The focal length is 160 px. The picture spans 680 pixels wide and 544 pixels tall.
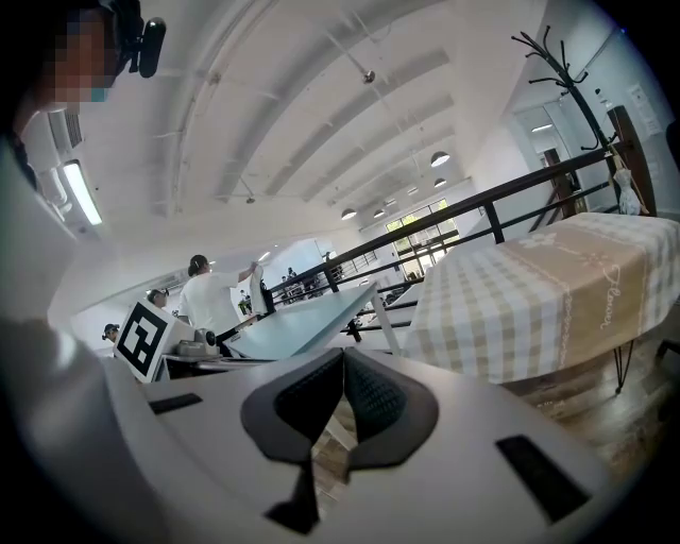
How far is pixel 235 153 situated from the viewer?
7.411ft

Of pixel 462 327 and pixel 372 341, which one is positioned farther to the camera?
pixel 372 341

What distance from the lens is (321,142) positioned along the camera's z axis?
2963 mm

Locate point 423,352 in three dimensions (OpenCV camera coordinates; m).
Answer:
(0.209, 0.214, 0.372)

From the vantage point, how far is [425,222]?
0.930 meters

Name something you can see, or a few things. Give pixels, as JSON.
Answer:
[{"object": "tablecloth", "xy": [530, 296]}]

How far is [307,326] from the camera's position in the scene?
71.6cm

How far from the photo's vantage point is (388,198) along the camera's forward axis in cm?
611.3

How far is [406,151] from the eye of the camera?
411.0 centimetres

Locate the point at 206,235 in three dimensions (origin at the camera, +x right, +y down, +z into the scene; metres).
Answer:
(-3.080, -0.801, 2.933)

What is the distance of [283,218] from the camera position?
4.429 metres

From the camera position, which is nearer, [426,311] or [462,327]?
[462,327]

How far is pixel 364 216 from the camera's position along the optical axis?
244.80 inches

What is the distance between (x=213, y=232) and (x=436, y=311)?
4301 mm

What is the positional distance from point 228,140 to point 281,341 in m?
3.281

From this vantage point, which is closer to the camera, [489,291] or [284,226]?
[489,291]

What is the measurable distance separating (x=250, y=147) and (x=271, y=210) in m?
2.022

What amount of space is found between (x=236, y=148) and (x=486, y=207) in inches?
143.07
